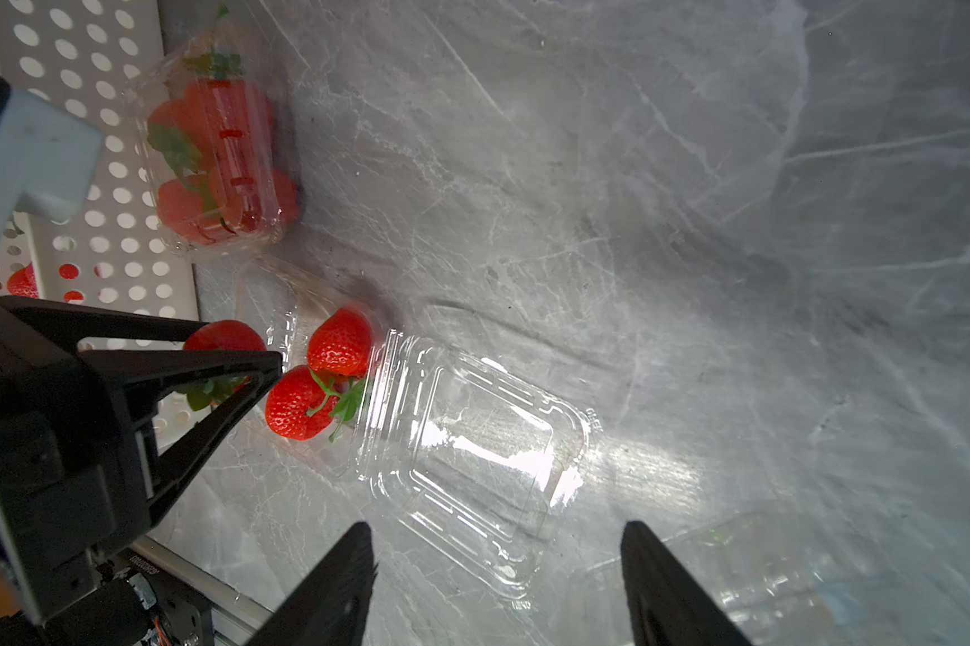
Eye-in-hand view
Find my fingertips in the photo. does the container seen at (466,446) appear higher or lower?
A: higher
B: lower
A: higher
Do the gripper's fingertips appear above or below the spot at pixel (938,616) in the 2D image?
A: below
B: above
B: above
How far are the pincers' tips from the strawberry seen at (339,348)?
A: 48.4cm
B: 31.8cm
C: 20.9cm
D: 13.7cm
D: 13.7cm
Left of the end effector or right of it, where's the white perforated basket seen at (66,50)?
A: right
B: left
B: left
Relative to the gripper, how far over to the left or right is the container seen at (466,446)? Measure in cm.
Left 1.9cm.
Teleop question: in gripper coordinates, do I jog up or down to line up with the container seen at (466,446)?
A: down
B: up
A: down
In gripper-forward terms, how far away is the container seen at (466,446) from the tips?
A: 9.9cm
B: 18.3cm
A: 9.9cm
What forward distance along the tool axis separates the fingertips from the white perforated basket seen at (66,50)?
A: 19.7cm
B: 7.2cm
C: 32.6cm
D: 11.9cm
A: 19.7cm
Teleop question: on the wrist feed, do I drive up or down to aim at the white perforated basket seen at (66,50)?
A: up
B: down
A: up
